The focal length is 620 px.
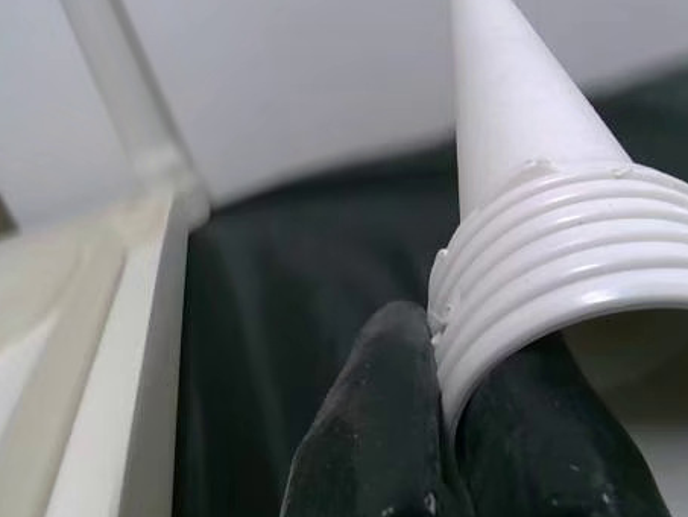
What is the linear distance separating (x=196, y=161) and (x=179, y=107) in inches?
1.75

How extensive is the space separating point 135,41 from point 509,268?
18.68 inches

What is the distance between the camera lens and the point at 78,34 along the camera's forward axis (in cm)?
46.6

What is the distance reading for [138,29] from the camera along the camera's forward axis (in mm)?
476

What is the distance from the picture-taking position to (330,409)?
0.211ft

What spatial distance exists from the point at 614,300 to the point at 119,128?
18.59 inches

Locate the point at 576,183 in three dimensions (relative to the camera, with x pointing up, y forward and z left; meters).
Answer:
(0.009, 0.075, -0.029)

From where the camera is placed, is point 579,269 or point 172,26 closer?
point 579,269

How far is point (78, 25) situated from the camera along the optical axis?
1.532ft

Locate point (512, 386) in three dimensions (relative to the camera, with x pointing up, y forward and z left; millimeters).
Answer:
(-13, 61, -17)

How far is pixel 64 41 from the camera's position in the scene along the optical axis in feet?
1.590

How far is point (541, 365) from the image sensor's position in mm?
61

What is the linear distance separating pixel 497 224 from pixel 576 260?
0.049 ft

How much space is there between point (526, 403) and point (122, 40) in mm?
486

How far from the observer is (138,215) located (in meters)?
0.443

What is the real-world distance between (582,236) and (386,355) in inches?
0.99

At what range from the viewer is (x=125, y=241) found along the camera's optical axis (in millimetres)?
397

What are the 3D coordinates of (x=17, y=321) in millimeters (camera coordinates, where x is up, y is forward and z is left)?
(-34, 343, 175)

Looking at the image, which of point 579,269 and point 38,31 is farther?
point 38,31

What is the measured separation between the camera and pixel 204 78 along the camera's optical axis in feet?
1.614
